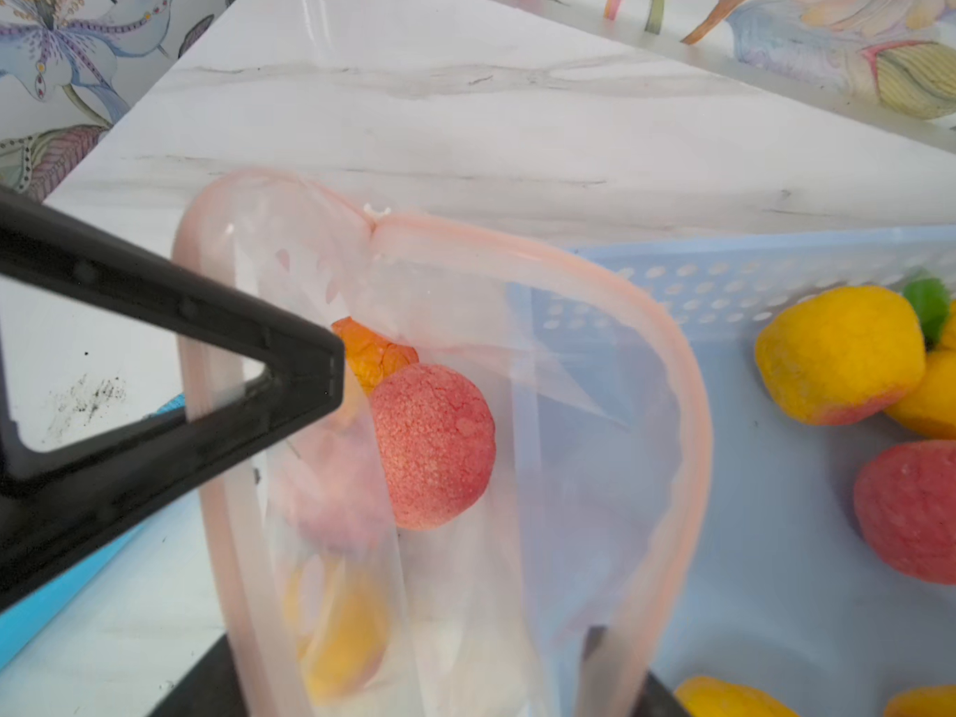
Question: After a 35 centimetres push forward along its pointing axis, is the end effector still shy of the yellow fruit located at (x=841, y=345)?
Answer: No

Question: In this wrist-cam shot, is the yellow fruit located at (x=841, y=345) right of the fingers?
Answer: Yes

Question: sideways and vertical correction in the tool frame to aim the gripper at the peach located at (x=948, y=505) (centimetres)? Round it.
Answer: Right by 23 centimetres, down by 4 centimetres

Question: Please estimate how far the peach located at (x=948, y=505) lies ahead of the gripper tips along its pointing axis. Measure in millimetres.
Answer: About 99 millimetres

